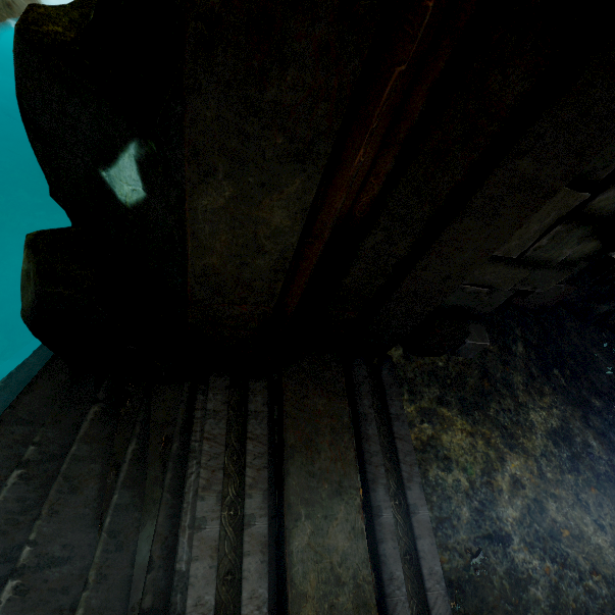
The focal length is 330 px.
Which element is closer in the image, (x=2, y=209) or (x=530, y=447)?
(x=530, y=447)

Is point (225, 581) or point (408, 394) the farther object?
point (408, 394)

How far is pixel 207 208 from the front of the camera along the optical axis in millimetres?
1438

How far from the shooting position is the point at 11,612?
7.52ft

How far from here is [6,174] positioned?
20.0 feet

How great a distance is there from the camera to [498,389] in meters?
3.59

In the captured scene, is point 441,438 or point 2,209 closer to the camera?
point 441,438

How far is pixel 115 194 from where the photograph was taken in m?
2.45

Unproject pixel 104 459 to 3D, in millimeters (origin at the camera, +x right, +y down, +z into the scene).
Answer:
(-1863, 1394, 2961)

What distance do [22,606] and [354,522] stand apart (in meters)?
2.48

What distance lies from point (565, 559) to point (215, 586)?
2883 mm

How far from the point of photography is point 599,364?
4.57 m

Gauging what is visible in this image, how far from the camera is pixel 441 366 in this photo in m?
3.41

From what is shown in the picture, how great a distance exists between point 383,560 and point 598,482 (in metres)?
2.59

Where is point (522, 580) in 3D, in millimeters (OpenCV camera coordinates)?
(1696, 2154, 2544)

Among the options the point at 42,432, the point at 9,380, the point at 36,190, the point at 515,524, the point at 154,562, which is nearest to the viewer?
the point at 154,562

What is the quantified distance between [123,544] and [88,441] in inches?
40.2

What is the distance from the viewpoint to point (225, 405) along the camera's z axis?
2.60 m

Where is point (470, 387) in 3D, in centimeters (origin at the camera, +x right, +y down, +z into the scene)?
(173, 85, 347)

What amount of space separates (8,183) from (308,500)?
758 centimetres

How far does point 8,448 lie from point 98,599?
1.95 metres

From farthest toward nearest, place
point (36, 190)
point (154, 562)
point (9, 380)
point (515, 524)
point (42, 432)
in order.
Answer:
point (36, 190), point (9, 380), point (42, 432), point (515, 524), point (154, 562)

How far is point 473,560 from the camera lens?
2537 mm
